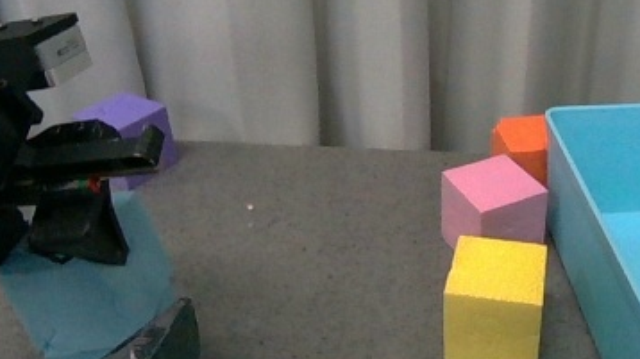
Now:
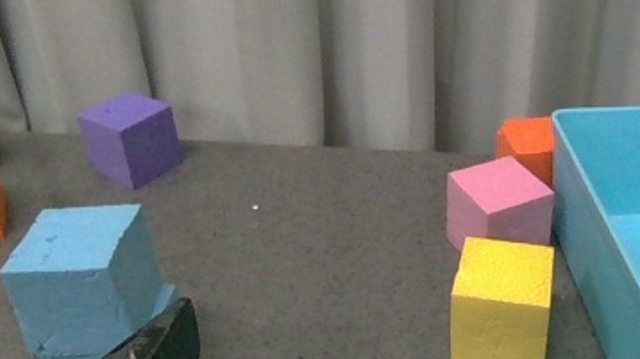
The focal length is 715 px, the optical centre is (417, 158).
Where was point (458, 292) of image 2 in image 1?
[451, 290]
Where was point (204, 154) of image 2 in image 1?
[199, 154]
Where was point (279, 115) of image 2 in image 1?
[274, 114]
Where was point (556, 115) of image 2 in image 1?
[550, 113]
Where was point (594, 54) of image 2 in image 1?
[589, 52]
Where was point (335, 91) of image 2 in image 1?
[330, 91]
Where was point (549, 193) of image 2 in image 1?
[543, 191]
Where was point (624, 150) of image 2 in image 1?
[619, 148]
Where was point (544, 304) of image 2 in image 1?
[537, 302]
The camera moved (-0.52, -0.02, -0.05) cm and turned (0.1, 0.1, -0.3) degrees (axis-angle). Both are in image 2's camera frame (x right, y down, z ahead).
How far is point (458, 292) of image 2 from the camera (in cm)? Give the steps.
Match in image 1: (451, 290)
Lens distortion: small
Corrected for the turn = (451, 290) rotated by (-0.1, -0.1, 0.3) degrees = (449, 291)
Disparity in x = 449 - 458 = -9 px, too small to triangulate
Depth ≈ 42.5 cm
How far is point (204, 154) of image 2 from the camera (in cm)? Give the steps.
Match in image 1: (199, 154)
Lens distortion: small
Corrected for the turn = (199, 154) rotated by (-0.1, -0.1, 0.3) degrees = (198, 154)
Disparity in x = 198 - 204 = -6 px, too small to triangulate
Depth ≈ 68.8 cm
